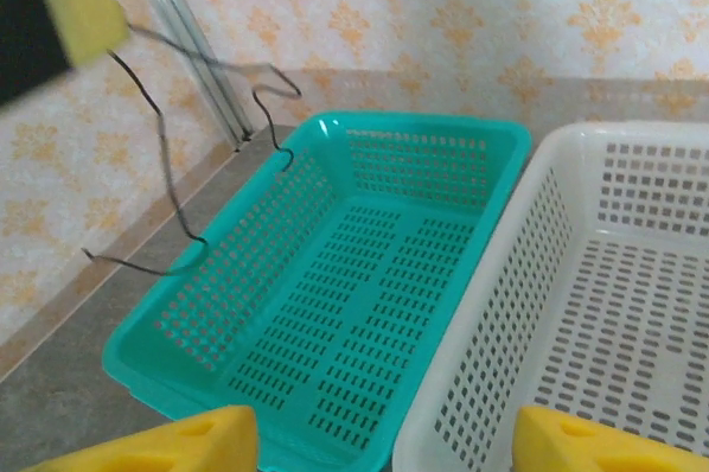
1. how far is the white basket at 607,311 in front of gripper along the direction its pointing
0.261 metres
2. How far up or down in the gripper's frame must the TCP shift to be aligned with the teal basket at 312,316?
down: 0.191 metres
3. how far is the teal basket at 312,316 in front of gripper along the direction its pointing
0.328 metres
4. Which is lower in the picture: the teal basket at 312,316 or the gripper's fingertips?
the gripper's fingertips
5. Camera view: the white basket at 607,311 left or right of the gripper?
right
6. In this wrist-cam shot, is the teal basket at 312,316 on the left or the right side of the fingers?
left
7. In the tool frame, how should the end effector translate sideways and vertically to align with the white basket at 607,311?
right: 0.189 metres; down: 0.142 metres
